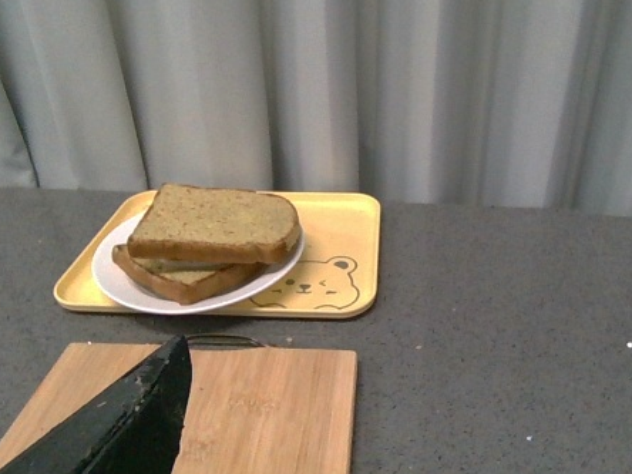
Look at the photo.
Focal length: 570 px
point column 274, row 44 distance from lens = 643 mm.
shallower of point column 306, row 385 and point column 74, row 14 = Point column 306, row 385.
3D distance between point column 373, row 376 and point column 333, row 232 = 228 mm.
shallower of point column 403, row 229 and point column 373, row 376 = Point column 373, row 376.
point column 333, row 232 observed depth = 652 mm.
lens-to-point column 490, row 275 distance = 564 mm.
